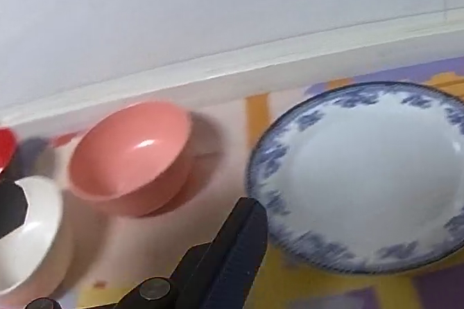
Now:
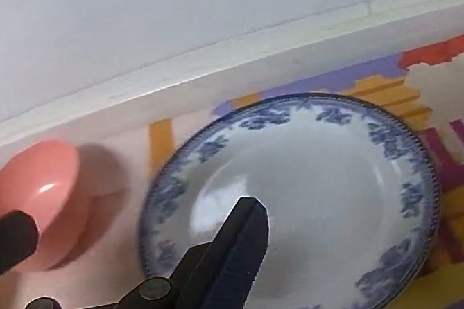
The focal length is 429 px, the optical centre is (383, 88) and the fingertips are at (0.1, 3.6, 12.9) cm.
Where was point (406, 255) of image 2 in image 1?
out of view
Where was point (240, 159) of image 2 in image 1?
[334, 130]
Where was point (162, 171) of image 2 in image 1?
[263, 136]
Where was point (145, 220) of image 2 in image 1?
[251, 175]
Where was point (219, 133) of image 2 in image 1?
[315, 108]
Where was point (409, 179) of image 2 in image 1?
out of view
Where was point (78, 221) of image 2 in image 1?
[182, 174]
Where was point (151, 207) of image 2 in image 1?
[255, 165]
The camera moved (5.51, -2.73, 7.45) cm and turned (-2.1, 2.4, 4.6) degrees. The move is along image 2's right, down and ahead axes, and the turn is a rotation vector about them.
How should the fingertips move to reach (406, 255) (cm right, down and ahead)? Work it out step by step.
Match in image 1: out of view, so can't triangulate
Depth ≈ 23.9 cm
Right of the camera ≈ 1.4 cm
Down from the camera ≈ 9.9 cm
Offset = (right, down, depth) - fingertips = (1.4, 9.9, 23.9) - (0.1, 3.6, 12.9) = (1.3, 6.3, 11.0) cm
Would the fingertips close on that exact spot? no
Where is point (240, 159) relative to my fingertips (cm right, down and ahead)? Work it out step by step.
Match in image 1: (334, 130)
Lens distortion: too large to triangulate
Depth ≈ 32.7 cm
Right of the camera ≈ -11.4 cm
Down from the camera ≈ 5.7 cm
Offset = (right, down, depth) - fingertips = (-11.4, 5.7, 32.7) - (0.1, 3.6, 12.9) = (-11.5, 2.1, 19.8) cm
Would the fingertips close on that exact spot? no
